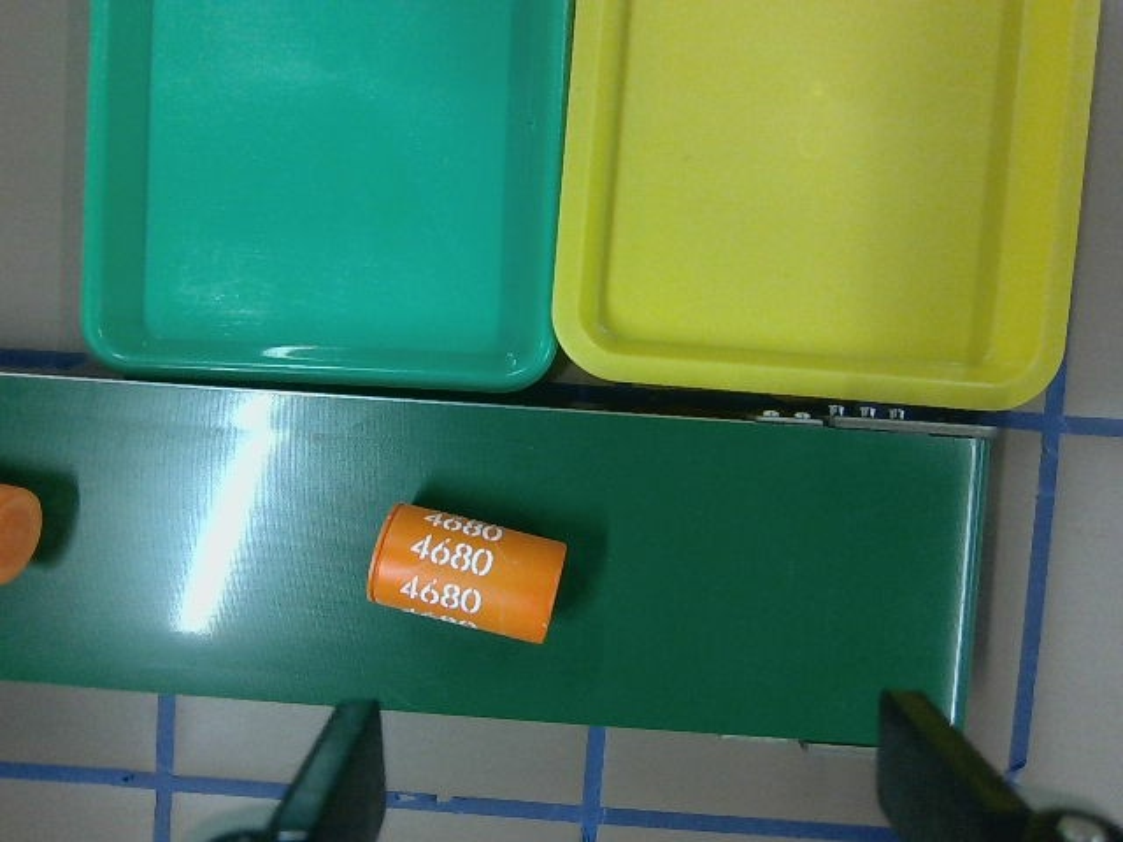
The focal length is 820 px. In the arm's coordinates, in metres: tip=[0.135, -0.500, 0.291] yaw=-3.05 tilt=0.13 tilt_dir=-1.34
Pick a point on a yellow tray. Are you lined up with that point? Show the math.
Yellow tray: at (820, 193)
Where the gripper would land: (601, 550)
Gap right in the image ≈ 0.124 m
Gap up in the image ≈ 0.183 m
Image right, in the arm's axes = (cos(yaw), sin(yaw)) = (cos(-3.05), sin(-3.05)) = (-0.996, -0.091)
Image up, in the arm's axes = (-sin(yaw), cos(yaw)) = (0.091, -0.996)
Move = gap right × image right + gap up × image up = 0.124 × (-0.996, -0.091) + 0.183 × (0.091, -0.996) = (-0.107, -0.194) m
New position = tip + move = (0.135, -0.500) + (-0.107, -0.194) = (0.028, -0.694) m
Length of the move = √((-0.107)² + (-0.194)²) = 0.222 m
Lined up (within 0.02 m)? 0.222 ≥ 0.02, so no
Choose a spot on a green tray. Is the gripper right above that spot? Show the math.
Green tray: at (321, 179)
Where the gripper would land: (601, 550)
Gap right in the image ≈ -0.147 m
Gap up in the image ≈ 0.199 m
Image right, in the arm's axes = (cos(yaw), sin(yaw)) = (cos(-3.05), sin(-3.05)) = (-0.996, -0.091)
Image up, in the arm's axes = (-sin(yaw), cos(yaw)) = (0.091, -0.996)
Move = gap right × image right + gap up × image up = -0.147 × (-0.996, -0.091) + 0.199 × (0.091, -0.996) = (0.165, -0.185) m
New position = tip + move = (0.135, -0.500) + (0.165, -0.185) = (0.300, -0.685) m
Length of the move = √(0.165² + (-0.185)²) = 0.248 m
Lined up (within 0.02 m)? 0.248 ≥ 0.02, so no
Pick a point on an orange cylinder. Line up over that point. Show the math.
Orange cylinder: at (443, 565)
Where the gripper would land: (601, 550)
Gap right in the image ≈ -0.071 m
Gap up in the image ≈ -0.001 m
Image right, in the arm's axes = (cos(yaw), sin(yaw)) = (cos(-3.05), sin(-3.05)) = (-0.996, -0.091)
Image up, in the arm's axes = (-sin(yaw), cos(yaw)) = (0.091, -0.996)
Move = gap right × image right + gap up × image up = -0.071 × (-0.996, -0.091) + (-0.001) × (0.091, -0.996) = (0.071, 0.007) m
New position = tip + move = (0.135, -0.500) + (0.071, 0.007) = (0.206, -0.493) m
Length of the move = √(0.071² + 0.007²) = 0.071 m
Lined up already (within 0.02 m)? 0.071 ≥ 0.02, so no
